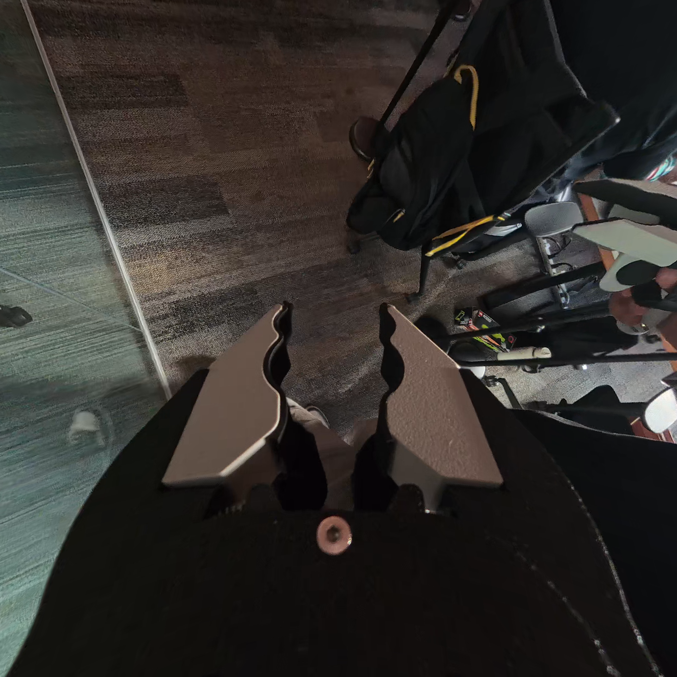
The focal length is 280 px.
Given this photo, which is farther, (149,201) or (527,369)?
(527,369)

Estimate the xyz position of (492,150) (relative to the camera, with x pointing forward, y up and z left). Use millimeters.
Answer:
(696, 461, -376)

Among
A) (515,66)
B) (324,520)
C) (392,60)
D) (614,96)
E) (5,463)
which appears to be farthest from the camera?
(392,60)

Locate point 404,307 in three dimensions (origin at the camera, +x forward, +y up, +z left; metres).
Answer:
(1.453, 0.158, -0.340)

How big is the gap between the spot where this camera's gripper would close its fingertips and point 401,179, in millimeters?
835

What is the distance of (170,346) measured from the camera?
43.31 inches

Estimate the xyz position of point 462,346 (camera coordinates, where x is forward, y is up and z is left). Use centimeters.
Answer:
(151.0, -4.0, -65.7)

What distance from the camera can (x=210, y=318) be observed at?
115.7cm

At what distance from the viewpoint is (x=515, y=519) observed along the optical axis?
5.6 cm

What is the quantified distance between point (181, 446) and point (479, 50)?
2.952 feet

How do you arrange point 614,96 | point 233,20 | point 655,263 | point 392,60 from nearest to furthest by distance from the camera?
1. point 655,263
2. point 614,96
3. point 233,20
4. point 392,60

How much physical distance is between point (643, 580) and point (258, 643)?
0.847ft

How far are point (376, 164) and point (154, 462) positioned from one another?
1095mm

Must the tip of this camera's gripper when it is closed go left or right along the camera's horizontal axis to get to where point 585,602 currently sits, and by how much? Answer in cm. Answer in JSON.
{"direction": "right", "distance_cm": 3.9}

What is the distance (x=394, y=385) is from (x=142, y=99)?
1697 mm

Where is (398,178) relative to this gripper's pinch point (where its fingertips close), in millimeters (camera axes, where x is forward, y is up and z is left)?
(695, 462, -179)

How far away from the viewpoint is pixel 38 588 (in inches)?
35.35

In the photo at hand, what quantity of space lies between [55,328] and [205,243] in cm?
60.0

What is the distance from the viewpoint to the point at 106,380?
1.02 meters

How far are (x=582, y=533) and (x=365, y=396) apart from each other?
1.30 m

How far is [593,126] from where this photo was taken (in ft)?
1.64

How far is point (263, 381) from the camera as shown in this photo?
0.09 metres

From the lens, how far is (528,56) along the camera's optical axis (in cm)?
54.4

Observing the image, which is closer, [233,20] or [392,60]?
[233,20]

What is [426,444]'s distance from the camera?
0.230 feet

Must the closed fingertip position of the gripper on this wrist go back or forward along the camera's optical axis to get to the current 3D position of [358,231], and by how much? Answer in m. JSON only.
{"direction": "forward", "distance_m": 0.799}

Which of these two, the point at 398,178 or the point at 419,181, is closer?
the point at 419,181
